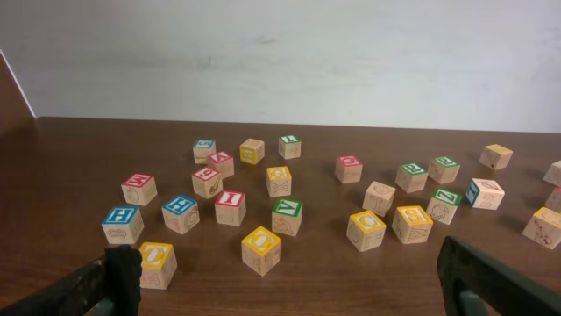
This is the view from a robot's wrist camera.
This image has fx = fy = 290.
### In a mirrored, selfie-style preview of this shot, which way from the yellow-faced cube at (x=412, y=225) is the leaf-picture cube at (x=124, y=224): right or left?
right

### From the camera's view, does putting your hand on the left side of the leaf-picture cube at (x=124, y=224) and pushing move the leaf-picture cube at (x=124, y=224) toward the yellow-faced cube at (x=412, y=225)?
yes

